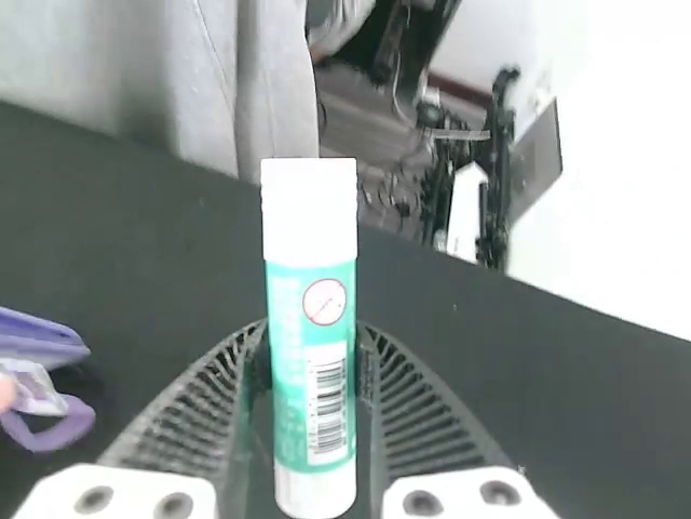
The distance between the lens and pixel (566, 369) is 423 millimetres.
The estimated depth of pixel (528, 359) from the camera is 419 millimetres.
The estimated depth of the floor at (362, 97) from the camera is 1737 millimetres.
